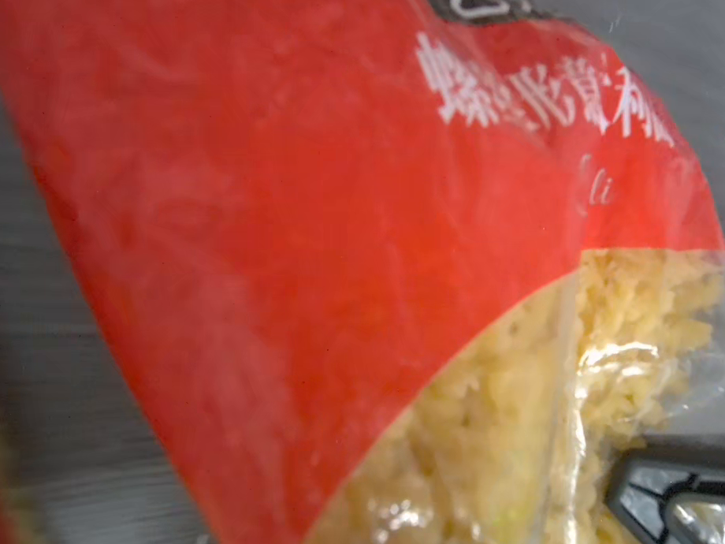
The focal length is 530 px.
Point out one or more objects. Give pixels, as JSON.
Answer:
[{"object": "red bag", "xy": [306, 240]}]

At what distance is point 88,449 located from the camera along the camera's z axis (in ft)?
0.49

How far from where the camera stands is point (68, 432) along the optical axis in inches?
5.86

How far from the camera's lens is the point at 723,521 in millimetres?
110

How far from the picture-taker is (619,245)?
0.12 meters

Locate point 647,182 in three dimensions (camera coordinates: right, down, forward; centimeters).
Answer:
(7.0, -2.1, 12.1)

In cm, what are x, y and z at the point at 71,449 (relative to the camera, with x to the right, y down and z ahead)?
(-7.2, 4.3, 14.9)

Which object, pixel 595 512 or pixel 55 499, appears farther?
pixel 55 499

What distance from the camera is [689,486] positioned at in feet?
0.35

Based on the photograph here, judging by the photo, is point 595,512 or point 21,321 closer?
point 595,512

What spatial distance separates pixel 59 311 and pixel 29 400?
2.1cm

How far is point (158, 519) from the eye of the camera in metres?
0.15

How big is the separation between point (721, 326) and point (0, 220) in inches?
7.11

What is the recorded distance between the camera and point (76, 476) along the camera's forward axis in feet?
0.49

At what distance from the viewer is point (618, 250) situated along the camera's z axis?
0.388 ft

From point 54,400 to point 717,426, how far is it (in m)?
0.17

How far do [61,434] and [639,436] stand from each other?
0.478ft
